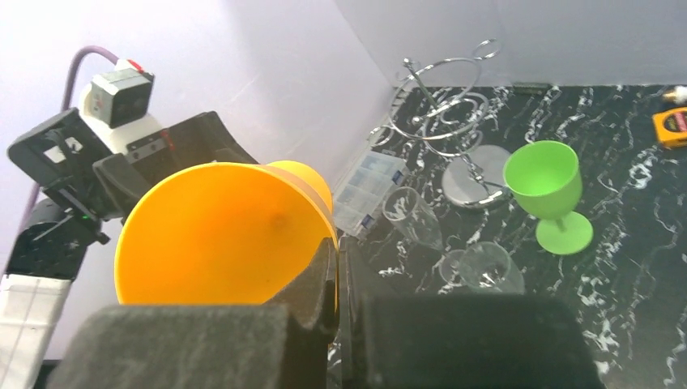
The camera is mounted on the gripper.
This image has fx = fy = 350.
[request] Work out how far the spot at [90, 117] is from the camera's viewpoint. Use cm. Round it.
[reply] 31 centimetres
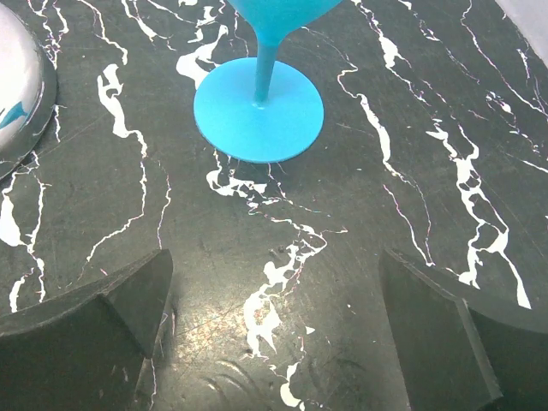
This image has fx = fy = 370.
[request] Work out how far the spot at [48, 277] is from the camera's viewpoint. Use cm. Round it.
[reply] 16 centimetres
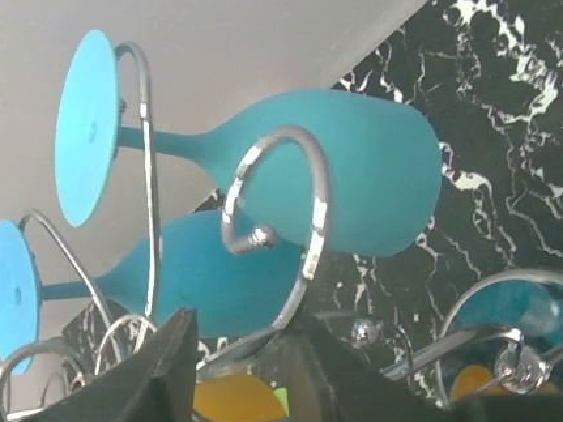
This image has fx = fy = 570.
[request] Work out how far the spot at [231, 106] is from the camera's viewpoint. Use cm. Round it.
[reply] 60 centimetres
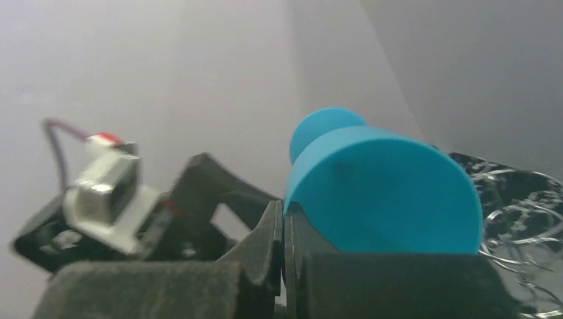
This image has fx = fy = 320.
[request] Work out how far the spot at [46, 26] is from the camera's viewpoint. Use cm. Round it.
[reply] 53 centimetres
